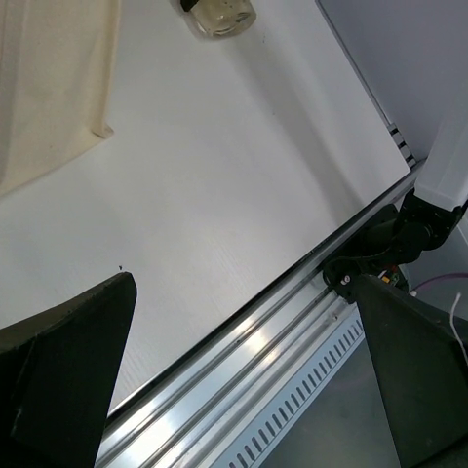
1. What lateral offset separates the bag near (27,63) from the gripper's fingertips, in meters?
Should be 0.146 m left.
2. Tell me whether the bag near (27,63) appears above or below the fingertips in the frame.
The bag near (27,63) appears above the fingertips in the frame.
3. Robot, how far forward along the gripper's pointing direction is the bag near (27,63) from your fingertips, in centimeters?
Something like 16.2 cm.
